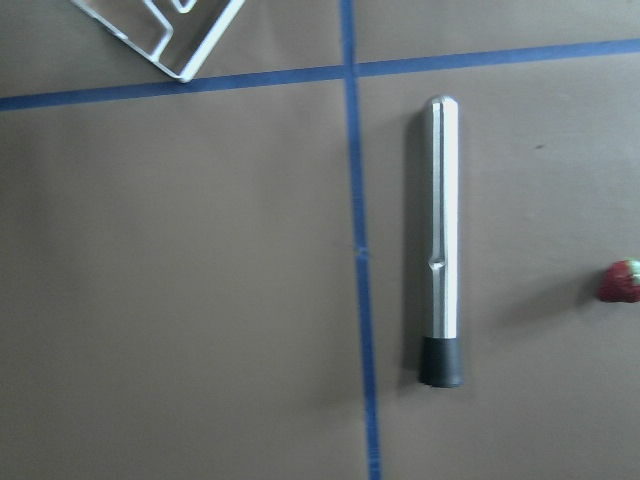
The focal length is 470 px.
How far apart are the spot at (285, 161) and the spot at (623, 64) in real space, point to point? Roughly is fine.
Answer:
Around 26 centimetres, point to point.
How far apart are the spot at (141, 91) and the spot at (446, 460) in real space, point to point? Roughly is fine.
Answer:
Around 37 centimetres, point to point.
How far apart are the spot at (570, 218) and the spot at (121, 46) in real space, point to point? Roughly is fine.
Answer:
Around 36 centimetres, point to point.
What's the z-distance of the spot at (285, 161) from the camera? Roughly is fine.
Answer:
Approximately 35 centimetres.
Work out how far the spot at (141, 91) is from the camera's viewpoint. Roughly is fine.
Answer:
35 centimetres, roughly.
